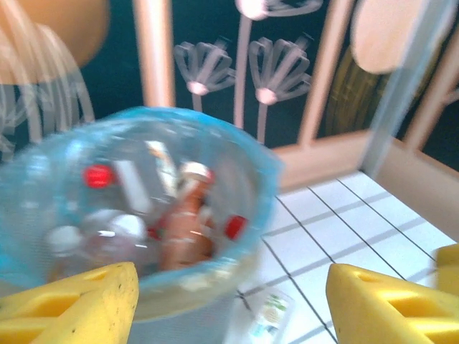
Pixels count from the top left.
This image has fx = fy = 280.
For a straight-on approach to the bin at pixel (x=183, y=306), shift the end effector 3.1 centimetres left and 9.0 centimetres down.
Along the gripper's pointing direction, the bin at pixel (x=183, y=306) lies ahead of the fingertips by 6.0 centimetres.
The gripper's remaining advance to be level with the red cap at pixel (x=237, y=222) is 17.3 centimetres.
To be in line with the red cap at pixel (x=237, y=222), the fingertips should slide 0.7 centimetres right.
